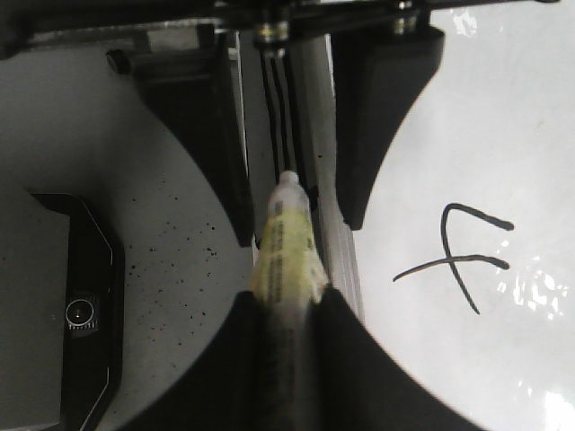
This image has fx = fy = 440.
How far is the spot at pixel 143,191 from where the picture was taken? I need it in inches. 41.9 in
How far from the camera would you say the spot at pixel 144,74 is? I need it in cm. 10.8 cm
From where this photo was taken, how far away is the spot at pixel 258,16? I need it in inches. 4.3 in
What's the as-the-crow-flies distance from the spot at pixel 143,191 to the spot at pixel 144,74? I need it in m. 1.009 m
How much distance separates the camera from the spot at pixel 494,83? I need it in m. 0.257 m
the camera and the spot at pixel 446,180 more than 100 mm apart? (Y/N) Y
